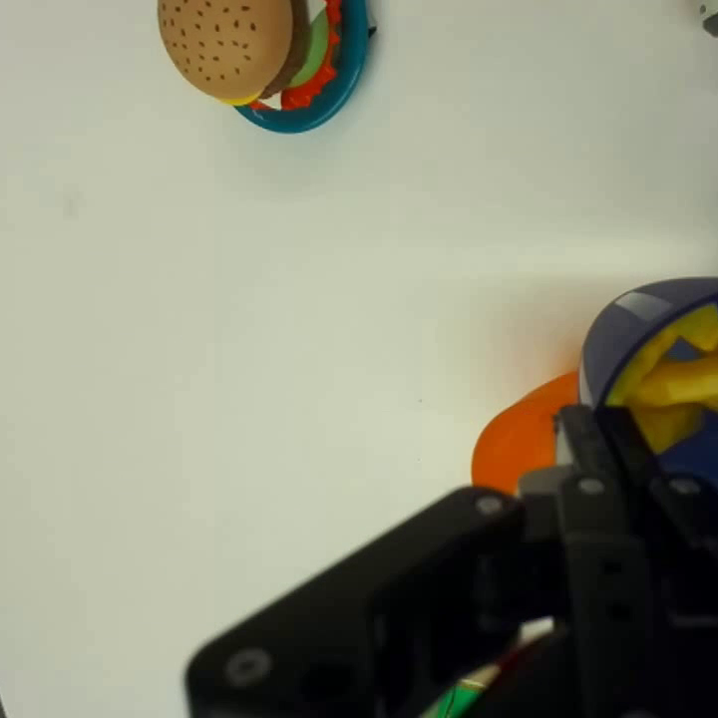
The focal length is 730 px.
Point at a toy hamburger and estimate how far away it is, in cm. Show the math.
Location: (269, 53)
Opposite edges: (176, 65), (361, 65)
Span in pixels = 361 - 176 = 185 px
Actual span ≈ 8.3 cm
Depth = focal length · actual span / span in pixels = 730 · 8.3 / 185 = 32.8 cm
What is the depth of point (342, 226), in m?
0.396
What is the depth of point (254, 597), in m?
0.521
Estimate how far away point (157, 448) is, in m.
0.512
